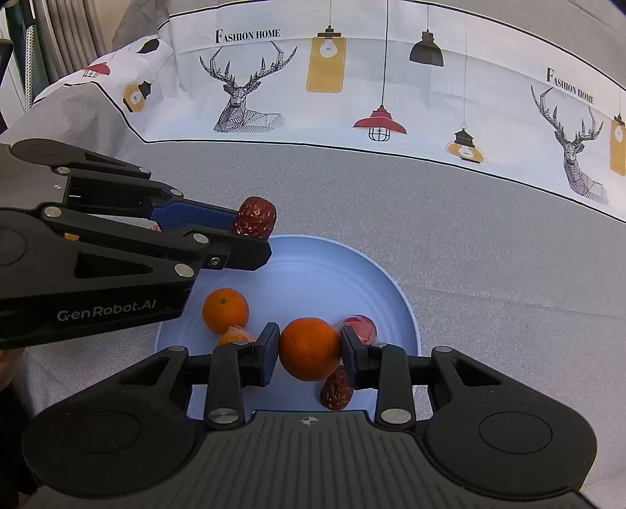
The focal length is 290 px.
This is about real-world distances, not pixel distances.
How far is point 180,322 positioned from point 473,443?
0.235m

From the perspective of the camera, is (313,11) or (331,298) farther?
(313,11)

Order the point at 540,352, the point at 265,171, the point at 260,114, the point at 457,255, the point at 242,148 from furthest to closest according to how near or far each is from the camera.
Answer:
the point at 260,114
the point at 242,148
the point at 265,171
the point at 457,255
the point at 540,352

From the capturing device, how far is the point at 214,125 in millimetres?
454

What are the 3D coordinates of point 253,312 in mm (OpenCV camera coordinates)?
(-48, 42, 242)

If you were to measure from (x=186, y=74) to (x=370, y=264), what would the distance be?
0.543 m

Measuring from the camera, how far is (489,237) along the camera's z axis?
0.286 metres

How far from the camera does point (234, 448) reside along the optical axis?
0.047 m

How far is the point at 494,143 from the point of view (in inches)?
14.94

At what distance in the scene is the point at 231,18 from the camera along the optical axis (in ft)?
1.302

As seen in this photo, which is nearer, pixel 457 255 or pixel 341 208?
pixel 457 255

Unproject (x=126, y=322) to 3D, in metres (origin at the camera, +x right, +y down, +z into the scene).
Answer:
(-0.058, 0.019, 0.079)

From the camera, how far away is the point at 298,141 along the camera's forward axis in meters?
0.408

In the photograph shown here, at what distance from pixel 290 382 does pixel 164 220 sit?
144 millimetres

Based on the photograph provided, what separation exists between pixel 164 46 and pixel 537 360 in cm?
79.3

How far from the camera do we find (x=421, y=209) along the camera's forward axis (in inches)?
12.33

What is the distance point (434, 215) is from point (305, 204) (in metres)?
0.147

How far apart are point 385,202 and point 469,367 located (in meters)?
0.268

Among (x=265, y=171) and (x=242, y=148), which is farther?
(x=242, y=148)

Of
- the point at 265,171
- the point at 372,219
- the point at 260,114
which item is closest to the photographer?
the point at 372,219

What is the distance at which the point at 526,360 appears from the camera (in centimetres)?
19.8

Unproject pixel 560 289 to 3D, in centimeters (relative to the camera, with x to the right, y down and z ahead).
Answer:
(27.8, 3.0, 23.7)

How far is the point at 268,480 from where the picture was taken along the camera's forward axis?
39 mm
